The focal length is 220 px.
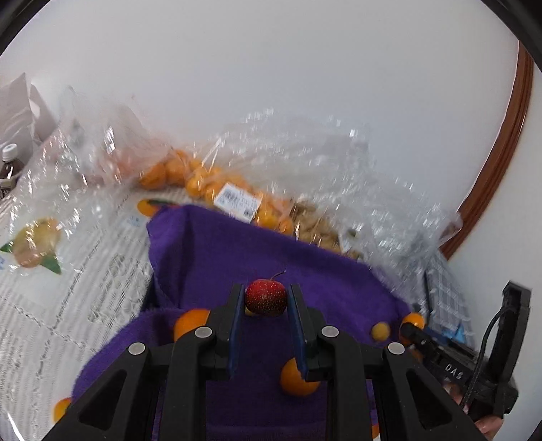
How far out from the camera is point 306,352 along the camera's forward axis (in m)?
0.07

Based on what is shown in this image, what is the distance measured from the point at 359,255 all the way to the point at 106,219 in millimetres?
338

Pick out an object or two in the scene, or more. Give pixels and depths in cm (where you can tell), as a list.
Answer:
- bottle (8,164)
- small red speckled fruit (266,296): 11.1 cm
- lace tablecloth (36,308)
- purple towel (211,257): 22.0 cm

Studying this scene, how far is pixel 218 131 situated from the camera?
0.34 metres

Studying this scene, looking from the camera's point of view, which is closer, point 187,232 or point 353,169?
point 187,232

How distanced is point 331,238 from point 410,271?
161 millimetres

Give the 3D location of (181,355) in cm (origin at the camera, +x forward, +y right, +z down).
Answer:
(5.9, -3.0, 4.4)

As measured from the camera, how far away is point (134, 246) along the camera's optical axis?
190 mm

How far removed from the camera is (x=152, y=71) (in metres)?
0.27

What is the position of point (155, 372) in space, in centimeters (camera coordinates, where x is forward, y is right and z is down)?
(5.8, -4.2, 5.4)

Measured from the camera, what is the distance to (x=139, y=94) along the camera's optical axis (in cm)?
28.8

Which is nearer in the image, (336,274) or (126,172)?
(126,172)

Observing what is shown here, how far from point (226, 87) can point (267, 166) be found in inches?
6.05

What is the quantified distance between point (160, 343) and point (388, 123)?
486 millimetres

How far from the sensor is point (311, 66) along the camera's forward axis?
0.998 feet

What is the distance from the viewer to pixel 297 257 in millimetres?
266

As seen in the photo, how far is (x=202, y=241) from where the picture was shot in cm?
22.2

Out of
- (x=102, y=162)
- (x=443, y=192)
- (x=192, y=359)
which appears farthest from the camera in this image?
(x=443, y=192)
